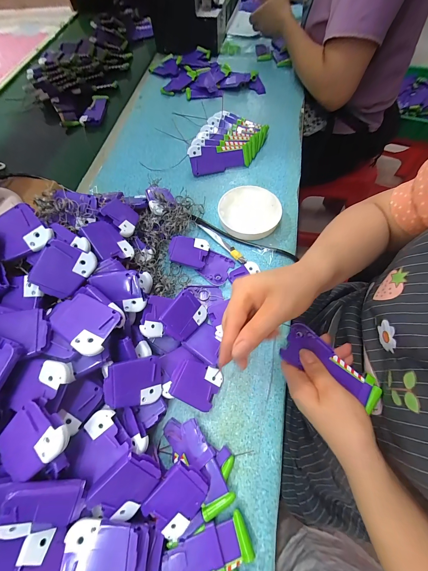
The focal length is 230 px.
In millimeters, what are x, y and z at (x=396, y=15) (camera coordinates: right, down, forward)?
(337, -498, 423)

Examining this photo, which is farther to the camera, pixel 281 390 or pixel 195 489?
pixel 281 390

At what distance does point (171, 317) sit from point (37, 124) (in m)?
0.755

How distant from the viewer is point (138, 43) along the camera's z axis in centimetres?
75.2

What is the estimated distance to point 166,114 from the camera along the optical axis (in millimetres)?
550

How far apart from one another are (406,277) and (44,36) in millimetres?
1295

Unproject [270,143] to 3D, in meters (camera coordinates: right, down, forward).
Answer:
(0.123, -0.310, 0.502)

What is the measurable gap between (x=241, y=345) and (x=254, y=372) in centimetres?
11.4

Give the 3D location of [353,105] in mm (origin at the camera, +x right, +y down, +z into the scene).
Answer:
(358, -463, 588)

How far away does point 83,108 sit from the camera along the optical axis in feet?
1.931

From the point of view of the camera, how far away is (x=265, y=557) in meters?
0.237

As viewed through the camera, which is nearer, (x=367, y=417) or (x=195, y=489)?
(x=367, y=417)

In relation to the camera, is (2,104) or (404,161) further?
(404,161)

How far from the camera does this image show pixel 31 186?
1.293 feet

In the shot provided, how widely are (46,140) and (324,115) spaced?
813mm

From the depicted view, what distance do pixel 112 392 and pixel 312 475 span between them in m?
0.346

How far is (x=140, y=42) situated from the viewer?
75.2cm

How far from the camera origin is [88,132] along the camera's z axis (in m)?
0.561

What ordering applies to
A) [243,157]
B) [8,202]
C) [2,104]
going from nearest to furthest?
[8,202] < [243,157] < [2,104]

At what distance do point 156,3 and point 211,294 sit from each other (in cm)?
88.3

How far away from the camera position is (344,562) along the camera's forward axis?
1.671 ft

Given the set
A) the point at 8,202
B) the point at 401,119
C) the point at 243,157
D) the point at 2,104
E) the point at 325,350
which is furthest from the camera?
the point at 401,119

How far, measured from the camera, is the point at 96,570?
196 millimetres
